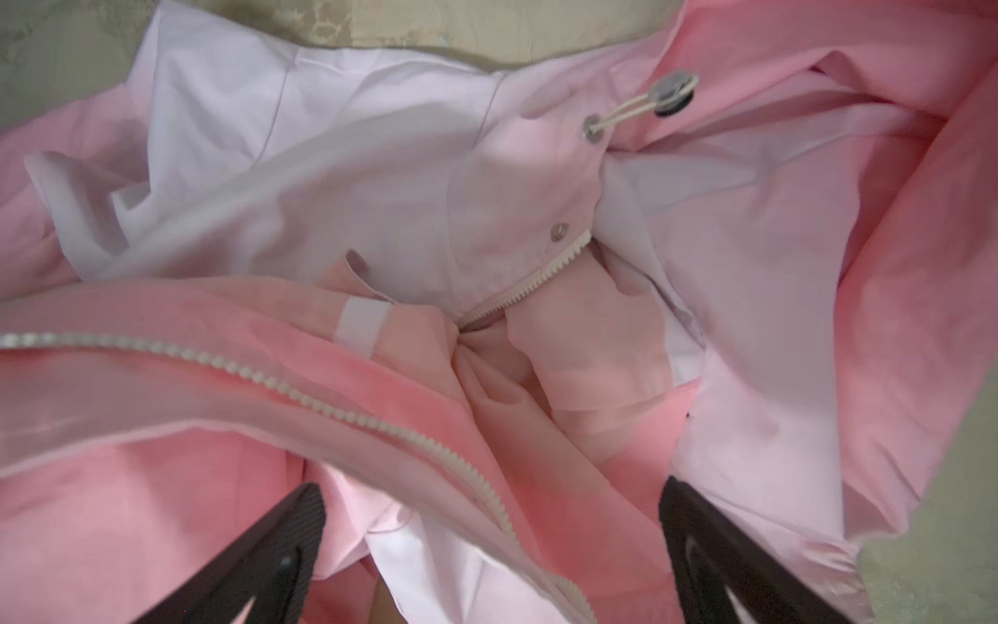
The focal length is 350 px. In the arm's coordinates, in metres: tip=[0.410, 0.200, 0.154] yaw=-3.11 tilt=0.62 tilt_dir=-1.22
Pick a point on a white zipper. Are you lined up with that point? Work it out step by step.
White zipper: pixel (504, 300)
Spot straight below the gripper: (531, 428)
Error right in the image ≈ -0.012 m
Error up in the image ≈ 0.065 m
Image right, in the arm's axes = (cos(yaw), sin(yaw)) = (cos(-3.11), sin(-3.11)) = (-1.000, -0.032)
Image up, in the arm's axes = (-sin(yaw), cos(yaw)) = (0.032, -1.000)
Move = error right × image right + error up × image up = -0.012 × (-1.000, -0.032) + 0.065 × (0.032, -1.000) = (0.014, -0.065) m
New position = tip + move = (0.410, 0.200) + (0.014, -0.065) = (0.424, 0.135) m
Length of the move = √(0.014² + (-0.065)²) = 0.066 m
Lined up (within 0.02 m)? 0.066 ≥ 0.02, so no
